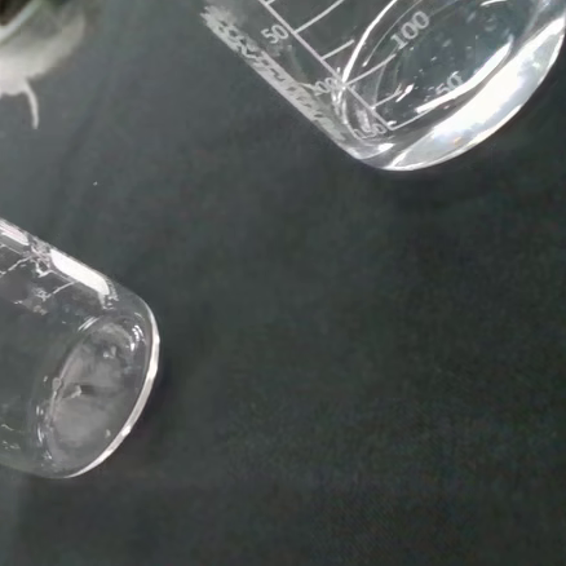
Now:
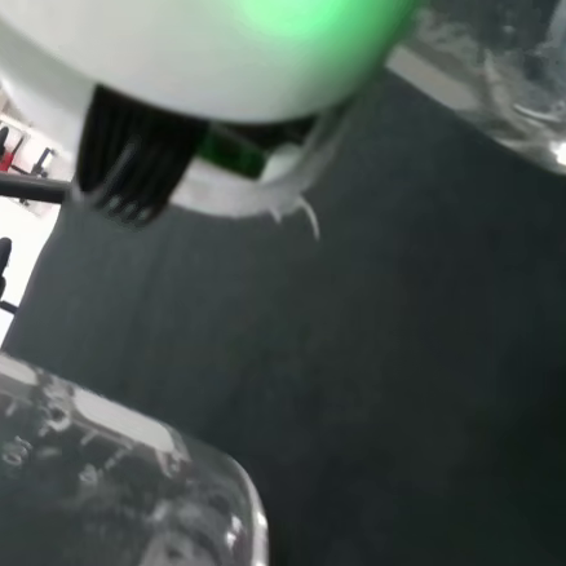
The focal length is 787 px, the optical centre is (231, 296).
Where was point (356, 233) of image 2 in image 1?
[239, 161]
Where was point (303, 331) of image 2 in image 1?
[195, 221]
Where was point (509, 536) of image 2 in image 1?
[285, 362]
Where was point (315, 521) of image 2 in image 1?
[188, 342]
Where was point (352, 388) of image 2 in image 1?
[220, 268]
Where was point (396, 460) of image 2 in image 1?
[238, 315]
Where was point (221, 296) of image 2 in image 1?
[138, 176]
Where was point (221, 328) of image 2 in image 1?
[136, 202]
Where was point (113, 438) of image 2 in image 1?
[71, 282]
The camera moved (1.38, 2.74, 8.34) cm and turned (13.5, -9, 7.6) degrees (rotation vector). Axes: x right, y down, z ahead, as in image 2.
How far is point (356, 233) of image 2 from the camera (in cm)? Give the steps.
Same point in image 1: (239, 161)
Lens distortion: small
Corrected for the turn = (239, 161) rotated by (-13.5, 9, -7.6) degrees = (357, 339)
Parallax in y = 339 - 233 = 106 px
Pixels from centre = 339 - 296 = 43 px
Depth = (focal length * move down - pixels from centre * move ahead) / parallax = (787 * 2.74 - 43 * 8.34) / 106 = (2156.38 - 358.62) / 106 = 1797.76 / 106 = 17.0 cm
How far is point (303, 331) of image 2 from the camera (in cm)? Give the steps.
Same point in image 1: (195, 221)
Lens distortion: small
Corrected for the turn = (195, 221) rotated by (-13.5, 9, -7.6) degrees = (322, 404)
Parallax in y = 404 - 331 = 73 px
Pixels from centre = 404 - 296 = 108 px
Depth = (focal length * move down - pixels from centre * move ahead) / parallax = (787 * 2.74 - 108 * 8.34) / 73 = (2156.38 - 900.72) / 73 = 1255.66 / 73 = 17.2 cm
